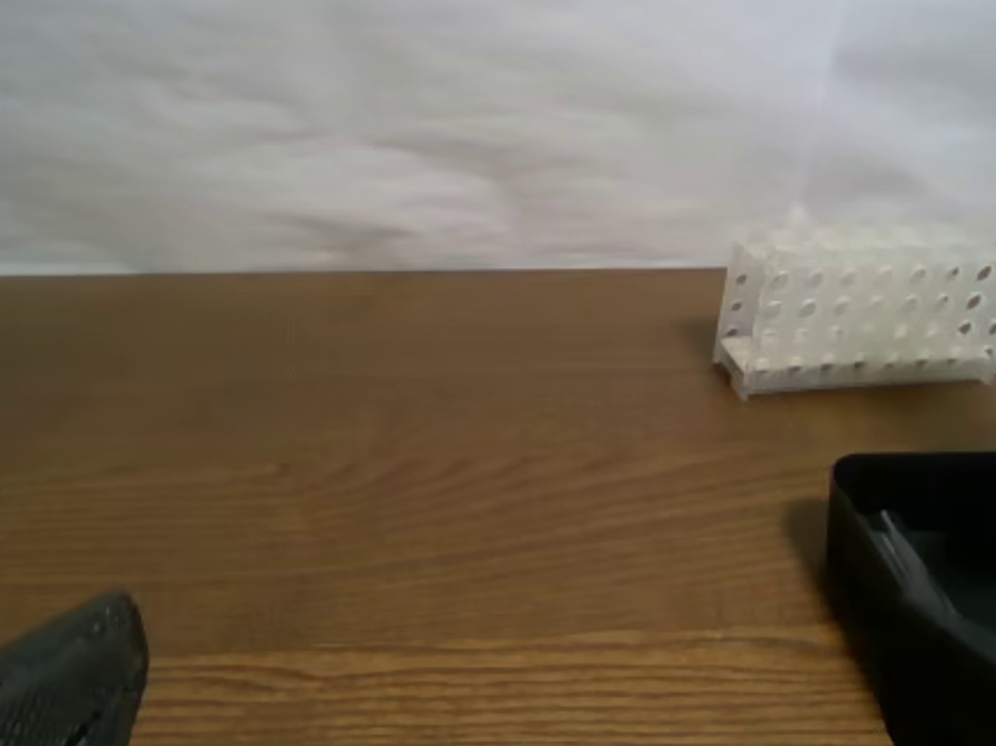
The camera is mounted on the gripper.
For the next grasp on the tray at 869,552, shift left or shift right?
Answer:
right
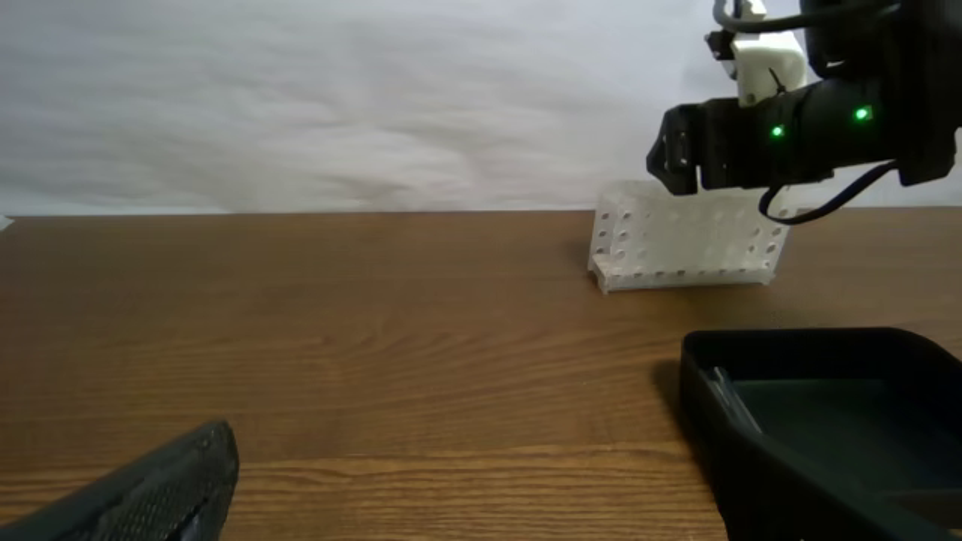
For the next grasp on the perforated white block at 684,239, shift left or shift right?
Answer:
right
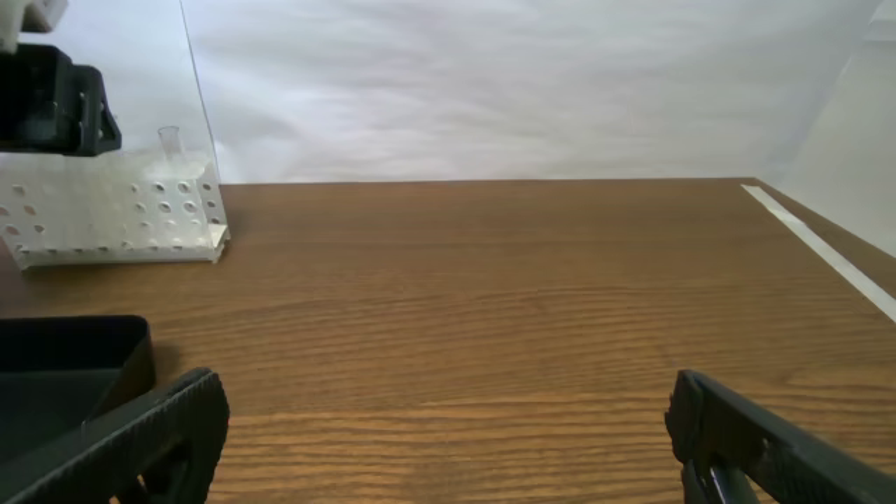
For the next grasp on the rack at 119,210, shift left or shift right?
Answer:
left
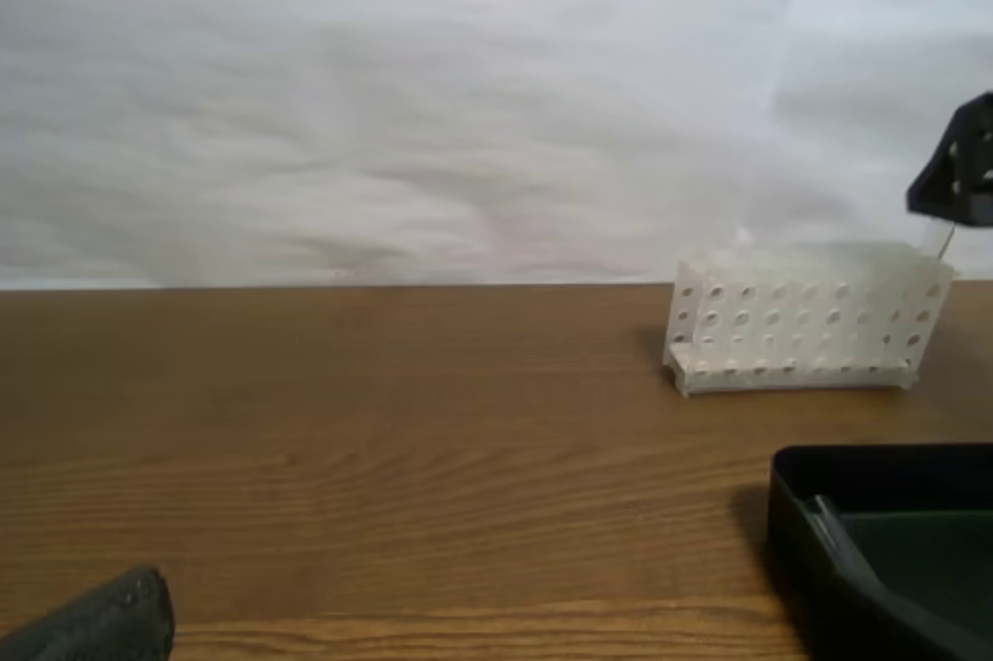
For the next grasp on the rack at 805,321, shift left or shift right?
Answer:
right
